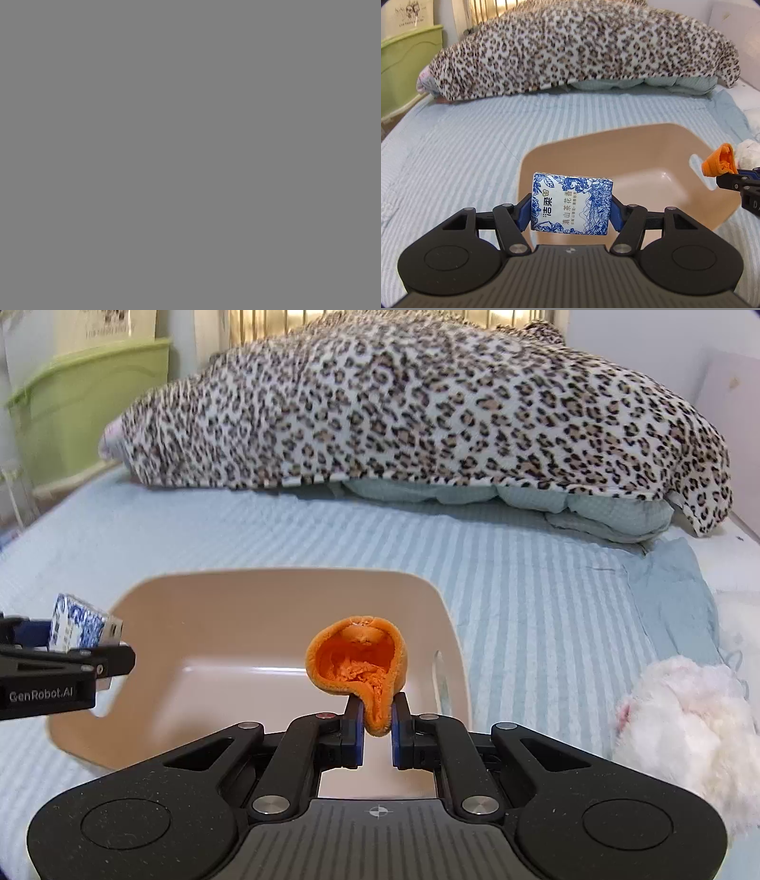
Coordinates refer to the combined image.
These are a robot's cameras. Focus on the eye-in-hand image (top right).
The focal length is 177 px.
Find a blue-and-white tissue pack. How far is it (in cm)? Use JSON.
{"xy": [571, 203], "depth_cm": 12.2}
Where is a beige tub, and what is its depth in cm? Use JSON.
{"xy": [653, 139], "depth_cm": 30.7}
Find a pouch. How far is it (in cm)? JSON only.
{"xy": [719, 161], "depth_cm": 14.4}
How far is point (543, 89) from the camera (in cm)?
66.2
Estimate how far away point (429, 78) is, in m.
0.58
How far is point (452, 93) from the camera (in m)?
0.61
